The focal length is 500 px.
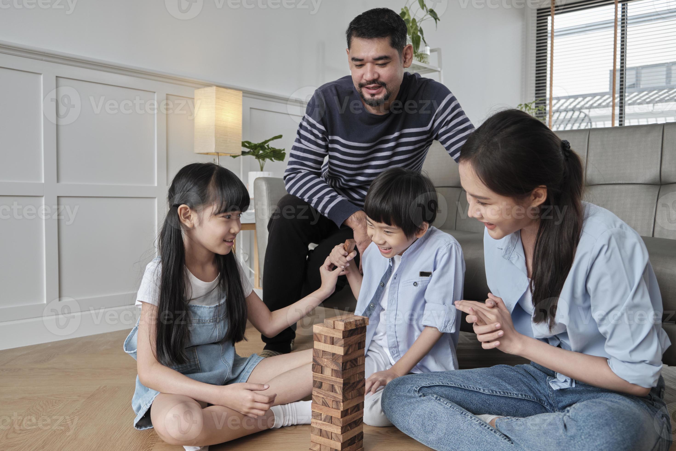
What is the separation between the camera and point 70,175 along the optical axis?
2078mm

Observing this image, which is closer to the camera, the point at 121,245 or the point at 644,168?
the point at 644,168

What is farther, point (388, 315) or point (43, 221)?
point (43, 221)

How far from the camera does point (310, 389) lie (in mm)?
1208

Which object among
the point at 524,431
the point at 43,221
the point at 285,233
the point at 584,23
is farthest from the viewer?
the point at 584,23

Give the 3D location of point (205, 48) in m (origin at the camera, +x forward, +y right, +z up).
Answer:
(2.52, -0.66, 0.88)

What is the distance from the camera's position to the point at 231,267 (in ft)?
4.12

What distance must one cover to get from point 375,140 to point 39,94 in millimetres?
1373

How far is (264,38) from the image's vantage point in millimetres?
2781

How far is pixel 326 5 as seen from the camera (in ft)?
10.2

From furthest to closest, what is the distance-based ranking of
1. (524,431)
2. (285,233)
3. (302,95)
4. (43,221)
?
(302,95) → (43,221) → (285,233) → (524,431)

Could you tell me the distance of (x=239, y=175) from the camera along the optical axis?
2713mm

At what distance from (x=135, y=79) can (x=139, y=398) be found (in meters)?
1.60

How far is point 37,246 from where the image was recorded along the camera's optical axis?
2.01 metres

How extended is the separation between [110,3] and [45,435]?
5.79 feet

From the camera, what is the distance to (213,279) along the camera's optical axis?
1239mm

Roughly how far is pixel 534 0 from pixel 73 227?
4785 millimetres

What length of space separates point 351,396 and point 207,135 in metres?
1.69

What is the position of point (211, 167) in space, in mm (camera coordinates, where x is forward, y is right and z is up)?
(1180, -296, 136)

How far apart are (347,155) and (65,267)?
4.34ft

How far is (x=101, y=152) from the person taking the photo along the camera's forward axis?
2164 millimetres

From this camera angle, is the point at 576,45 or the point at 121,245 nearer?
the point at 121,245

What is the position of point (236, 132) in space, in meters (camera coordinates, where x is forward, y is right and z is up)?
(2.39, -0.48, 0.44)
